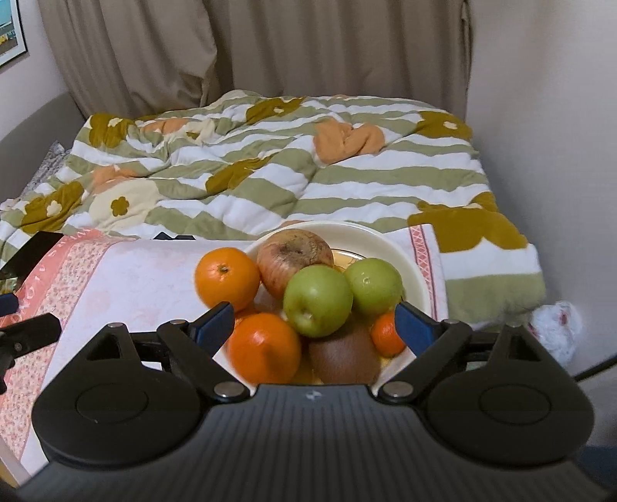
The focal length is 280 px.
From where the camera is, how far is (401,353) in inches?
8.74

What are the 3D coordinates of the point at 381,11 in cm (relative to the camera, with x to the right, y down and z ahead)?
(29.4, -96.0, 91.7)

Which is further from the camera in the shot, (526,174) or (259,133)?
(259,133)

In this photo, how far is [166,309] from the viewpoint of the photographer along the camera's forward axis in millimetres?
298

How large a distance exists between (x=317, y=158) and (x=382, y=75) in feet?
2.418

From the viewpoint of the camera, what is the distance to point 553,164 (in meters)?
0.518

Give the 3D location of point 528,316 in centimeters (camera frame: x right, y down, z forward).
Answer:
(49.8, 18.3, 50.4)

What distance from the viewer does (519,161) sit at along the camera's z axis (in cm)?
69.5

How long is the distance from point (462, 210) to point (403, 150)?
36.1 centimetres

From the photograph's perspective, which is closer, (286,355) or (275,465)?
(275,465)

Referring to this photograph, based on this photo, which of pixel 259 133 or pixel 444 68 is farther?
pixel 444 68

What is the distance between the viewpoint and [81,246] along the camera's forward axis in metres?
0.392

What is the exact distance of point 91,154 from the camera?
933mm

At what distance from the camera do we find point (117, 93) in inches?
46.70

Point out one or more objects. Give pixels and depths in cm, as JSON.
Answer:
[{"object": "bowl", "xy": [418, 278], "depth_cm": 25.6}, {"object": "kiwi", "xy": [344, 357], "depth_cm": 20.4}]

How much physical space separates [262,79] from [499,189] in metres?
1.149

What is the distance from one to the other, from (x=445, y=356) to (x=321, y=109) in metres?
1.059

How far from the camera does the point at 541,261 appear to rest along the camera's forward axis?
0.601m
